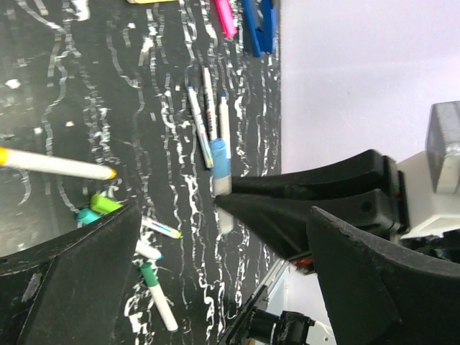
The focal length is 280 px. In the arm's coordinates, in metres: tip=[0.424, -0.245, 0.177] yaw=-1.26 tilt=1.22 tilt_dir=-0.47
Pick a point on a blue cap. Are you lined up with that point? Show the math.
Blue cap: at (221, 170)
Spot straight below the gripper: (44, 184)
Offset right in the image ≈ 0.050 m
Offset up in the image ≈ 0.014 m
Image right, in the arm's axes = (cos(yaw), sin(yaw)) = (cos(-1.26), sin(-1.26)) = (0.306, -0.952)
Image up, in the arm's axes = (-sin(yaw), cos(yaw)) = (0.952, 0.306)
Move = offset right × image right + offset up × image up = 0.050 × (0.306, -0.952) + 0.014 × (0.952, 0.306) = (0.029, -0.043) m
Goal = tip + move = (0.424, -0.245) + (0.029, -0.043) = (0.453, -0.288) m
Distance to move = √(0.029² + (-0.043)²) = 0.052 m
Lined up (within 0.02 m)? 0.052 ≥ 0.02, so no
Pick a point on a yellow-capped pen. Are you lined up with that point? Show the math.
Yellow-capped pen: at (13, 158)
Spot straight below the gripper: (44, 184)
Offset right in the image ≈ -0.024 m
Offset up in the image ≈ 0.023 m
Image right, in the arm's axes = (cos(yaw), sin(yaw)) = (cos(-1.26), sin(-1.26)) = (0.306, -0.952)
Image up, in the arm's axes = (-sin(yaw), cos(yaw)) = (0.952, 0.306)
Move = offset right × image right + offset up × image up = -0.024 × (0.306, -0.952) + 0.023 × (0.952, 0.306) = (0.015, 0.030) m
Goal = tip + move = (0.424, -0.245) + (0.015, 0.030) = (0.439, -0.215) m
Distance to move = √(0.015² + 0.030²) = 0.034 m
Lined up (within 0.02 m)? 0.034 ≥ 0.02, so no
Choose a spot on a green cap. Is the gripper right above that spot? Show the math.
Green cap: at (147, 272)
Spot straight below the gripper: (44, 184)
Offset right in the image ≈ 0.100 m
Offset up in the image ≈ -0.119 m
Image right, in the arm's axes = (cos(yaw), sin(yaw)) = (cos(-1.26), sin(-1.26)) = (0.306, -0.952)
Image up, in the arm's axes = (-sin(yaw), cos(yaw)) = (0.952, 0.306)
Move = offset right × image right + offset up × image up = 0.100 × (0.306, -0.952) + (-0.119) × (0.952, 0.306) = (-0.083, -0.132) m
Goal = tip + move = (0.424, -0.245) + (-0.083, -0.132) = (0.341, -0.377) m
Distance to move = √((-0.083)² + (-0.132)²) = 0.156 m
Lined up (within 0.02 m)? 0.156 ≥ 0.02, so no
